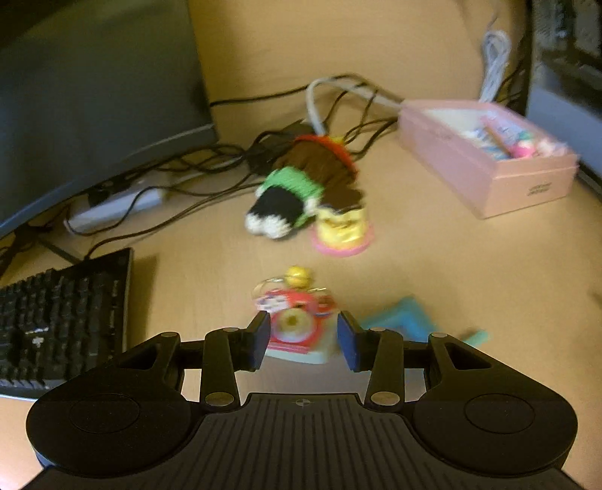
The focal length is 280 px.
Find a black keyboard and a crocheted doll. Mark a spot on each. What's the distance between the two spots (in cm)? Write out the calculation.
Black keyboard: at (88, 317), depth ≈ 17.0 cm
Crocheted doll: at (316, 166), depth ≈ 25.6 cm
Gap in the image plane ≈ 22.2 cm
Depth gap = 25.6 - 17.0 = 8.6 cm
Total distance = √(gap in the image plane² + depth gap²) = √(22.2² + 8.6²) = 23.8 cm
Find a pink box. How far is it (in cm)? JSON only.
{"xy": [492, 186], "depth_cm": 22.5}
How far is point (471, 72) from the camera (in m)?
0.370
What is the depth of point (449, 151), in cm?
27.6
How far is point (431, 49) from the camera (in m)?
0.336
